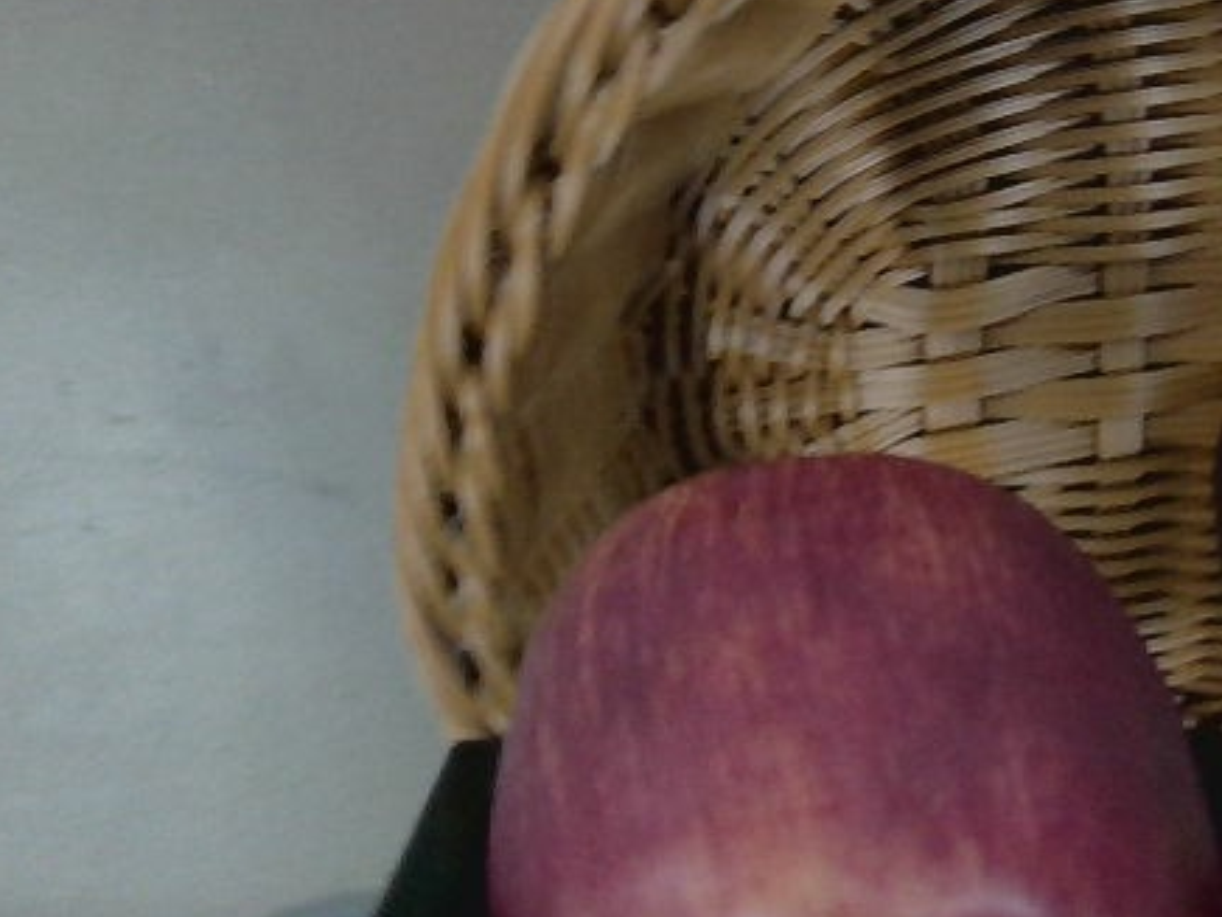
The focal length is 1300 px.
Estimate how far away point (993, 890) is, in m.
0.098
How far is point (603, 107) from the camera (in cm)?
17.5
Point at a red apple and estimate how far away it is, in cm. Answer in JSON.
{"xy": [847, 730], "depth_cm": 10.6}
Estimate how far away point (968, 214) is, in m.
0.243
